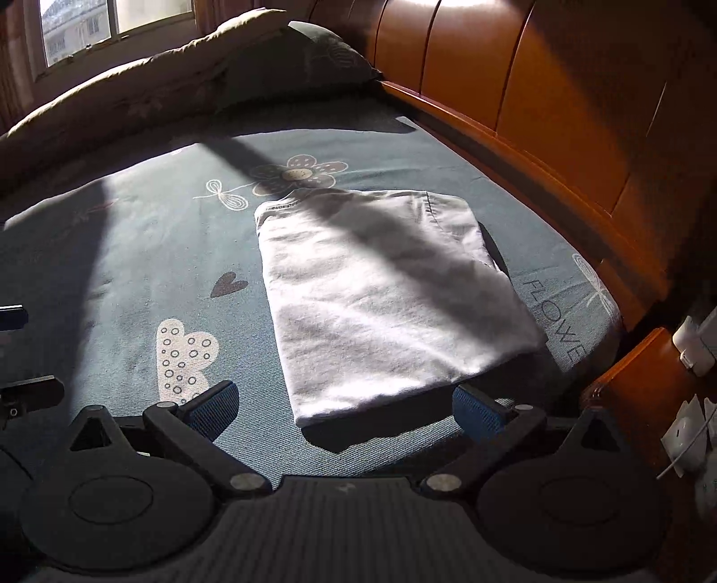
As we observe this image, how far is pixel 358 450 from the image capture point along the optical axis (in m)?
0.24

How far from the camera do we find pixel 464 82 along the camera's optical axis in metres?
0.50

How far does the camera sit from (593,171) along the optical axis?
33.0 cm

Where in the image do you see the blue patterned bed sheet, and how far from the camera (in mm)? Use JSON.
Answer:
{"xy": [134, 250], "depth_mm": 392}

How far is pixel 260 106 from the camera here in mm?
760

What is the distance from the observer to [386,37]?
26.51 inches

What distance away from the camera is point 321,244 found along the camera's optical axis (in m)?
0.35

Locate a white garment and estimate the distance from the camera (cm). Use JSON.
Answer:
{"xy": [385, 305], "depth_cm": 30.1}

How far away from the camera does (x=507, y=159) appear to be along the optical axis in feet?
1.50

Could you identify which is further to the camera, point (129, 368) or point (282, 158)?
point (282, 158)

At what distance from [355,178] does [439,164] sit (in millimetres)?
162

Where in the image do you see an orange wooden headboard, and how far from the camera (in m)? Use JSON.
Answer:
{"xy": [537, 90], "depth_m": 0.364}

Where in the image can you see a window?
(117, 17)

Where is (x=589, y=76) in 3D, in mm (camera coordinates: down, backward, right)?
(-310, -275, 326)

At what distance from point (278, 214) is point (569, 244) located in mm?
404

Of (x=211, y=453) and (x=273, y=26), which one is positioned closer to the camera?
(x=211, y=453)

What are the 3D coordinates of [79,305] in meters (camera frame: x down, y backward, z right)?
(-0.003, -0.332, -0.345)

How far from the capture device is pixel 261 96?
73.4 cm

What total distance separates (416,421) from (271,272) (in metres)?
0.20

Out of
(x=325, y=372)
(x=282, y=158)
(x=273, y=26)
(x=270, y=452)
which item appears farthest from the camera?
(x=273, y=26)

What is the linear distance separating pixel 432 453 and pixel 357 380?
0.276 ft
